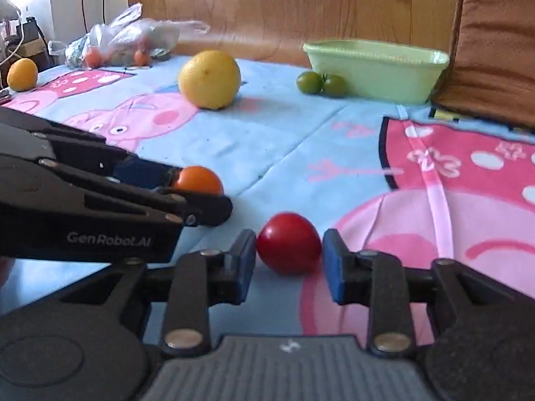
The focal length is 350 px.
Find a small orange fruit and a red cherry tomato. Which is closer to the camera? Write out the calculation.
Small orange fruit: pixel (22, 74), depth ~ 49.0 cm
Red cherry tomato: pixel (289, 242), depth ~ 15.3 cm
Depths: 15.3 < 49.0
Closer: red cherry tomato
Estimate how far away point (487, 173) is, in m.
0.23
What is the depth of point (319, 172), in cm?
24.2
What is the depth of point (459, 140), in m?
0.28
